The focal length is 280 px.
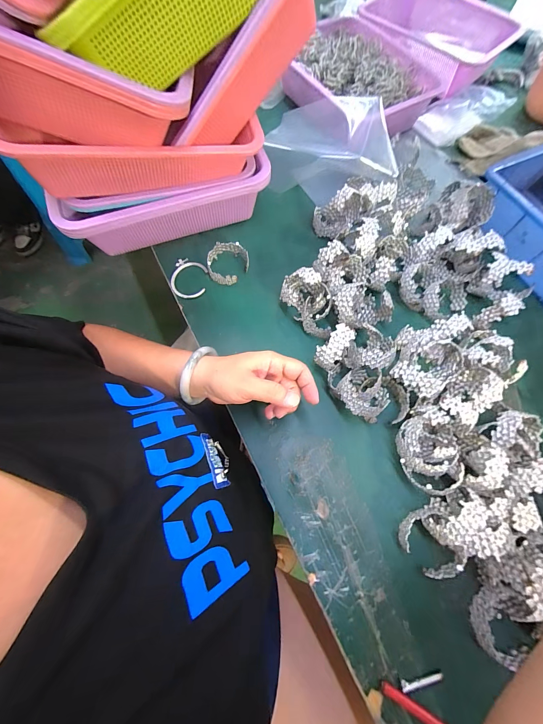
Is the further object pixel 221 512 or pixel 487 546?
pixel 487 546

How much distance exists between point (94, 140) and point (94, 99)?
5.2cm

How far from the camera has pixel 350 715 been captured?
0.33 metres

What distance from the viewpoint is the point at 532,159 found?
17.30 inches

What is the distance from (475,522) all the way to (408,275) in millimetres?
303

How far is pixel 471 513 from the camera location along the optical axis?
10.78 inches

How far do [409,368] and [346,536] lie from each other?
203 millimetres

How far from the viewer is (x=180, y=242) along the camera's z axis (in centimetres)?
46.0

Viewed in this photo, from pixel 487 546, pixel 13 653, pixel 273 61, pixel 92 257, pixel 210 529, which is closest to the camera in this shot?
pixel 13 653

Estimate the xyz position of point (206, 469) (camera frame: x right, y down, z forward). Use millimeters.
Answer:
(-59, 97, 255)

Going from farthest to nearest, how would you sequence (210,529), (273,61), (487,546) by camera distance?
(273,61) → (487,546) → (210,529)

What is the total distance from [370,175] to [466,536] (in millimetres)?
525

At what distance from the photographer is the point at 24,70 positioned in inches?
9.43

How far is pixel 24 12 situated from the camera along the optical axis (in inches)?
8.48

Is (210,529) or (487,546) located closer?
(210,529)

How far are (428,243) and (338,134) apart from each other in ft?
0.85

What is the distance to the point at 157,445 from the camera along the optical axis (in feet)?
0.75

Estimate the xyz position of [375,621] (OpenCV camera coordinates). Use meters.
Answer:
(0.107, 0.266, 0.289)

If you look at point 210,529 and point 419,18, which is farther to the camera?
point 419,18

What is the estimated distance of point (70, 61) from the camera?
235 millimetres

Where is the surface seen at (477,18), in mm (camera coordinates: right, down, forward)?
(474, -788, 648)

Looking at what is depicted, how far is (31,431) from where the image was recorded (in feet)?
0.56

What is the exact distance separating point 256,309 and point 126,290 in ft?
3.63
